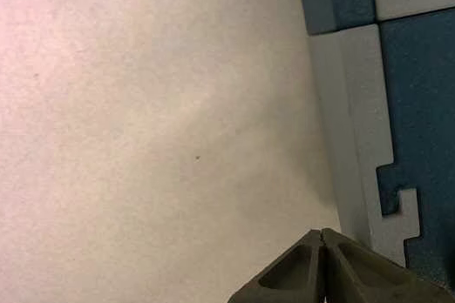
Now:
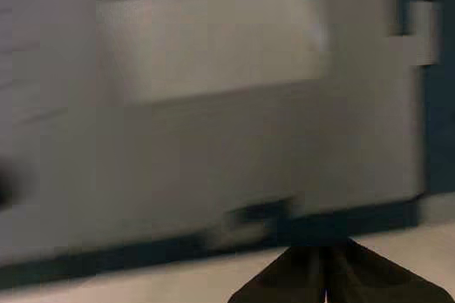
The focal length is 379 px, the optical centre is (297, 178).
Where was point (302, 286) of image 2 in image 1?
on the gripper
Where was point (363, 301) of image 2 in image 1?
on the gripper
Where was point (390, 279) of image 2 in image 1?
on the gripper
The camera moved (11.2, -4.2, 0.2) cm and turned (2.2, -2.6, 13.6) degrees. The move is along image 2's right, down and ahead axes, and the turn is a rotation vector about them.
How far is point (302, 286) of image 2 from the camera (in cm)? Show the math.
In image 1: it moves with the camera, so can't triangulate
Depth: about 9.0 cm
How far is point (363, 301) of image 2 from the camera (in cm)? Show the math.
In image 1: it moves with the camera, so can't triangulate
Depth: about 8.3 cm
